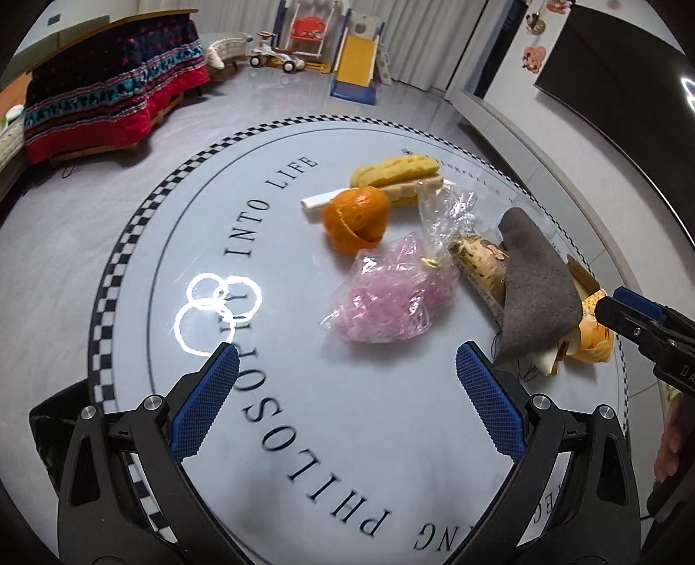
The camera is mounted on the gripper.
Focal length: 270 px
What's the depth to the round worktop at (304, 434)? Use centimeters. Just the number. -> 15.2
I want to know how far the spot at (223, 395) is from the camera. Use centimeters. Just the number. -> 9.0
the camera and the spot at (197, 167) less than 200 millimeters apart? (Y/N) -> N
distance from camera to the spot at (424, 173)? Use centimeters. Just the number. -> 28.9
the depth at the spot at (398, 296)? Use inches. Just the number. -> 7.6
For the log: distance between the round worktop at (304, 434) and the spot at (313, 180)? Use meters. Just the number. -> 0.267
